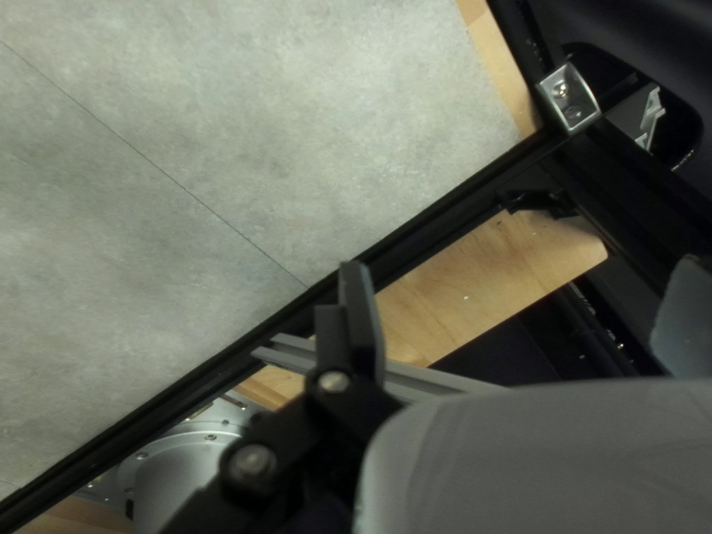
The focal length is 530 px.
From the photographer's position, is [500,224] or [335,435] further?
[500,224]

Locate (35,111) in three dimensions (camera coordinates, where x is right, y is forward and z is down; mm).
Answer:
(-144, 231, -70)

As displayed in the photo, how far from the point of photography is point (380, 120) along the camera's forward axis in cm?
27.8

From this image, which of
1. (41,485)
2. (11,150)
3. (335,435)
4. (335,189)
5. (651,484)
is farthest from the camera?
(41,485)

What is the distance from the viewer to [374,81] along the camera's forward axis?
26.3 cm

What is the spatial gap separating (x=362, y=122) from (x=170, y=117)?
3.75 inches

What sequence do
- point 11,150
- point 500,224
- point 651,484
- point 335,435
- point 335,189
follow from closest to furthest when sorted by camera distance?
point 651,484 < point 335,435 < point 11,150 < point 335,189 < point 500,224

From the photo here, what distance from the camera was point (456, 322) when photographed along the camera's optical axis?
1.343ft

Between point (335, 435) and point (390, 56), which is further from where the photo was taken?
point (390, 56)

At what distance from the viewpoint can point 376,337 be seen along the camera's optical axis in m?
0.118

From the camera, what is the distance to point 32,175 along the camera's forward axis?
0.249 m

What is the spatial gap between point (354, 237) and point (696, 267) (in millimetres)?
204

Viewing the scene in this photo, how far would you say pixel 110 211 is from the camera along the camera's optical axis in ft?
0.895

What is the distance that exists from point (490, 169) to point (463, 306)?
122 millimetres

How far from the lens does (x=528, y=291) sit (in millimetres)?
404

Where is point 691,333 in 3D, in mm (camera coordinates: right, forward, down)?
(88, 145, 17)

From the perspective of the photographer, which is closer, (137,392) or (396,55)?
(396,55)

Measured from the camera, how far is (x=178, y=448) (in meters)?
0.417

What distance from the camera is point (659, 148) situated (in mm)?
303

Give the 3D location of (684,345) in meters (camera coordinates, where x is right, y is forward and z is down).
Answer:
(0.087, 0.148, 0.021)

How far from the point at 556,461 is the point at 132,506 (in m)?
0.488

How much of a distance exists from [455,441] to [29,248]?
0.904 ft

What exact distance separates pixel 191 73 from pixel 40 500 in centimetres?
36.1
